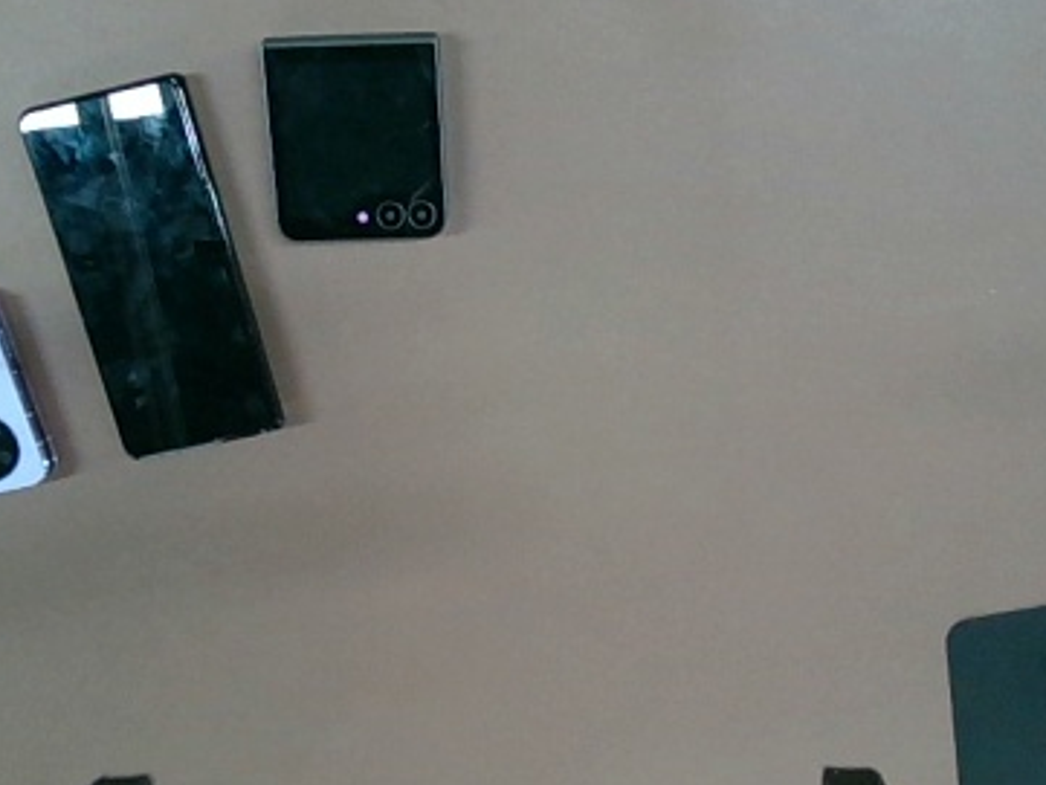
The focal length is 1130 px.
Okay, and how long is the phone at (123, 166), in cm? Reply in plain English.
Approximately 15.3 cm.
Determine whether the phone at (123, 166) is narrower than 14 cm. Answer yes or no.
yes
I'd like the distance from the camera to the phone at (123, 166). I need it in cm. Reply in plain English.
The depth is 46.9 cm.
